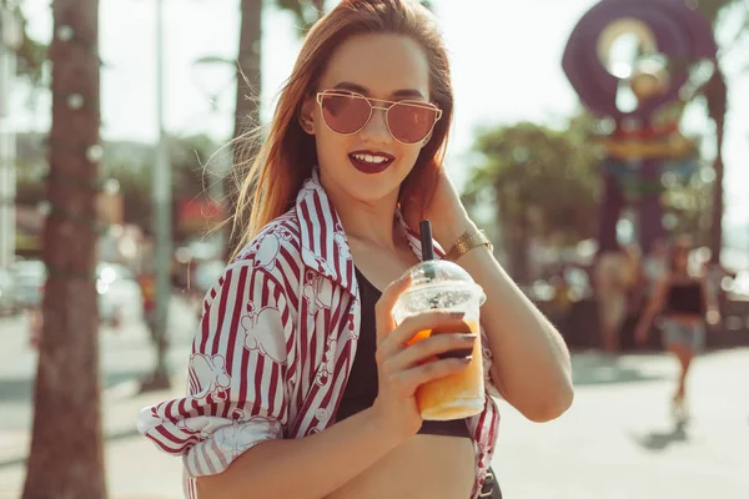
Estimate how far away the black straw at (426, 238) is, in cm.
192.8
